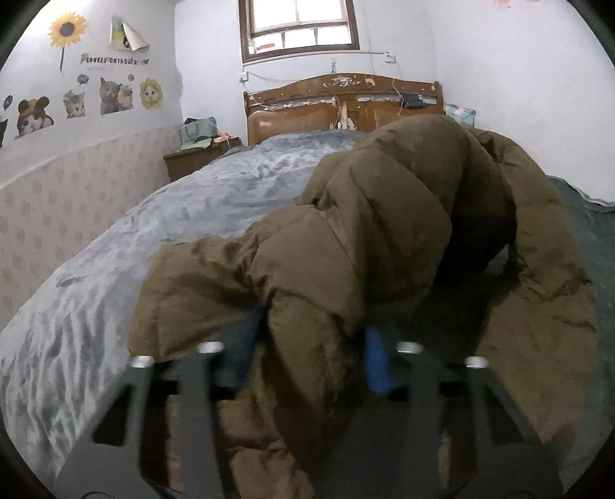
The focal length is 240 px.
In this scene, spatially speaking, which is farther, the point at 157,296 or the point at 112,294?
the point at 112,294

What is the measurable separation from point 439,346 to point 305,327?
0.499ft

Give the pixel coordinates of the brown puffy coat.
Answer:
(345,245)

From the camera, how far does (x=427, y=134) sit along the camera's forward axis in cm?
14.2

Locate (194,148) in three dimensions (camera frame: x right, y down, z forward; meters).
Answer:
(-0.950, -0.849, 1.749)

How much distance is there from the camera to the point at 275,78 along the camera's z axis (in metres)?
1.77

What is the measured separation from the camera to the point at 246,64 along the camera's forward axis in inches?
67.10

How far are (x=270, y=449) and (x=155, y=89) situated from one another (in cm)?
248.4

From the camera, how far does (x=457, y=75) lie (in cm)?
116.7

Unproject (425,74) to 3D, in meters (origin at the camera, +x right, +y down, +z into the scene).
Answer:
(1.100, -1.591, 1.538)

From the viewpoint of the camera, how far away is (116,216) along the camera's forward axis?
1284 mm

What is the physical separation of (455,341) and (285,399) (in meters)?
0.17

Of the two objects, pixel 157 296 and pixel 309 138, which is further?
pixel 309 138

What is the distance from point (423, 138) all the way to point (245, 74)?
2.33 metres

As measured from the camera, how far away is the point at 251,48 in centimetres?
163.0

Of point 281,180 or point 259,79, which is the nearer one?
point 281,180

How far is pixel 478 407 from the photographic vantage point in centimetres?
3.9

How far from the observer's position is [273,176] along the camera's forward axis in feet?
2.58
